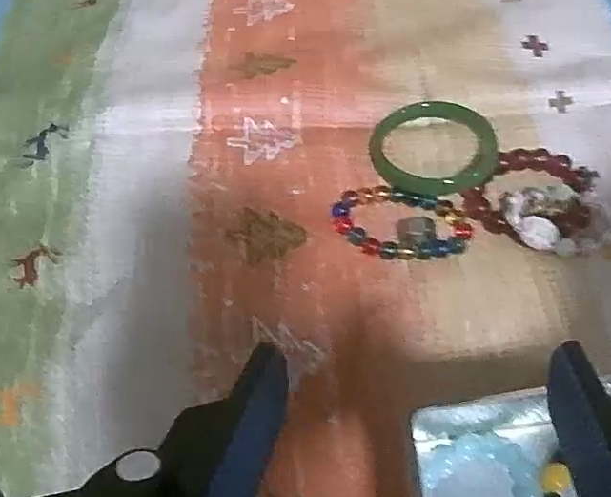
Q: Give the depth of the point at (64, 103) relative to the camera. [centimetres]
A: 35.7 cm
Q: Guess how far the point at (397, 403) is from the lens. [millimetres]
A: 257 mm
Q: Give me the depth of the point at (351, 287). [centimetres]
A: 28.8 cm
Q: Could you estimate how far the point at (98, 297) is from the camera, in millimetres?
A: 290 mm
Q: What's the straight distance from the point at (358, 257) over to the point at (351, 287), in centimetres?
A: 1.8 cm
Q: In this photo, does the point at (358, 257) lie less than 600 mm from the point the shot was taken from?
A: Yep
